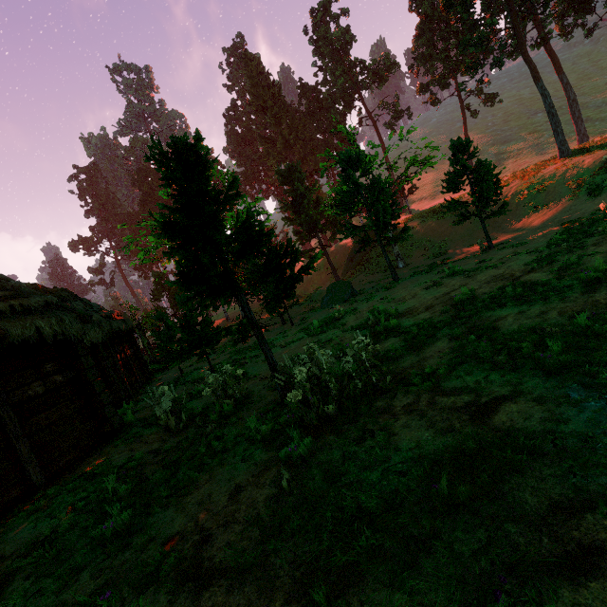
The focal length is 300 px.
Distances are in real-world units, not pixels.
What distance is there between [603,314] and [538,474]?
358cm

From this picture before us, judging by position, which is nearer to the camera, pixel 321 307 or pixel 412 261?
pixel 321 307

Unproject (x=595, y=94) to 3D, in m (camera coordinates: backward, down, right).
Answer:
(-49.50, -34.11, 47.57)

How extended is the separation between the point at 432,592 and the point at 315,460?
2199 millimetres

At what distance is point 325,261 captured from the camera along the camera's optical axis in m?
40.3

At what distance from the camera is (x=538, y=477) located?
2545mm

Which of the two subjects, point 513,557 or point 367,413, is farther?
point 367,413

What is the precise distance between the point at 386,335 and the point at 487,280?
4305 millimetres

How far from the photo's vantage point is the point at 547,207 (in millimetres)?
19531

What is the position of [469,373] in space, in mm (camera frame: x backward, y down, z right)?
(-4641, 1066, 2545)

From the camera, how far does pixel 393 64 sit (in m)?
40.0

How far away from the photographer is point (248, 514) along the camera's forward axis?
360cm

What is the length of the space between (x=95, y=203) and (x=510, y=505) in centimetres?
7146

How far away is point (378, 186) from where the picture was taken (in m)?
18.0

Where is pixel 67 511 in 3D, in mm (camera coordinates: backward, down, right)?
(-5004, 3432, -3886)

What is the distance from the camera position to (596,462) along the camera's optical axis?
2.46 metres

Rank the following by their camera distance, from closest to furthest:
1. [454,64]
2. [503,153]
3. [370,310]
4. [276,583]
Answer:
[276,583]
[370,310]
[454,64]
[503,153]

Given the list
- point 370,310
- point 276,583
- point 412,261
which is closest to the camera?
point 276,583

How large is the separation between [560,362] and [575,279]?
400cm

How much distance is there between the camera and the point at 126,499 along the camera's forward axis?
5035mm

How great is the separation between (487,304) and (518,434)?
503cm

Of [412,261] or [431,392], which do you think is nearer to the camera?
[431,392]

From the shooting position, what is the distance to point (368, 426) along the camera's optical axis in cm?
440
